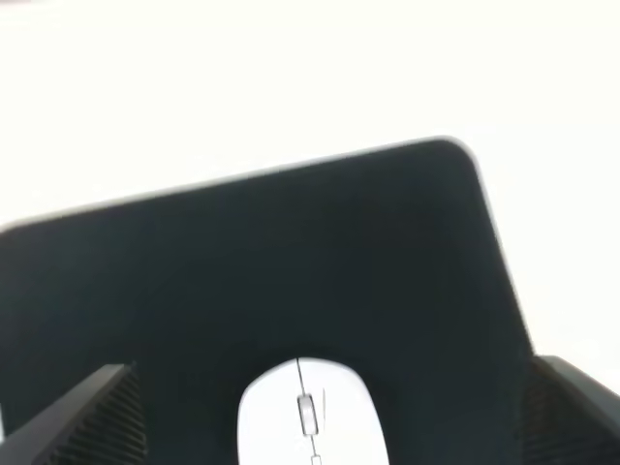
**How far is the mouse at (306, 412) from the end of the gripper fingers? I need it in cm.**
around 11.3 centimeters

